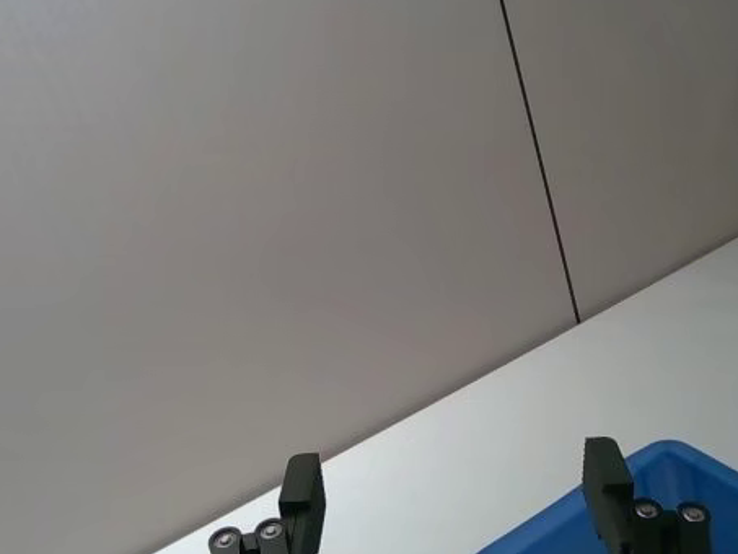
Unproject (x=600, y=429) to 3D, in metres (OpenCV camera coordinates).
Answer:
(0.175, 0.115, 0.477)

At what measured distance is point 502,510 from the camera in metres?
0.432

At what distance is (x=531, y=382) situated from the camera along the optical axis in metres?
0.562

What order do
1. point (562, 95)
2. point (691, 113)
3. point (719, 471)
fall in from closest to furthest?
point (719, 471)
point (562, 95)
point (691, 113)

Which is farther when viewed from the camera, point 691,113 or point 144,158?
point 691,113

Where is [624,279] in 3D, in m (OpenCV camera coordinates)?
(0.267, 0.003, 0.653)

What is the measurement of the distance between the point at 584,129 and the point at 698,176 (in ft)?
0.542

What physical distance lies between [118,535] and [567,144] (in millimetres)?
499

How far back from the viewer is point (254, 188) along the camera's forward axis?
0.488 m

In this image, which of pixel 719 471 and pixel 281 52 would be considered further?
pixel 281 52

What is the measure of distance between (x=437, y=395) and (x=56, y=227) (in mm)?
339

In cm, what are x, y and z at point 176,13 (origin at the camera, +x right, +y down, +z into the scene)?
(-13.5, -18.5, 45.3)

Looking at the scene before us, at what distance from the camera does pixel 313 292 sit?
0.520 meters

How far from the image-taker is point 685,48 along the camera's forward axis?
621 mm

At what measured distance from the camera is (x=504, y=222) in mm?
582

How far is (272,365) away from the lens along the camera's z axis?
0.517m

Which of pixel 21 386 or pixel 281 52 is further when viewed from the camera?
pixel 281 52

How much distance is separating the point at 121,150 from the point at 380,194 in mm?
198

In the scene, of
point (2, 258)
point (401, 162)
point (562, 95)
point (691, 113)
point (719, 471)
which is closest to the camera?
point (719, 471)

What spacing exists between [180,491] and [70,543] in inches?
3.08

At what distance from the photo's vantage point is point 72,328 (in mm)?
453

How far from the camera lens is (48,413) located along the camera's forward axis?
0.457 meters

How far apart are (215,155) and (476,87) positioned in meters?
0.231
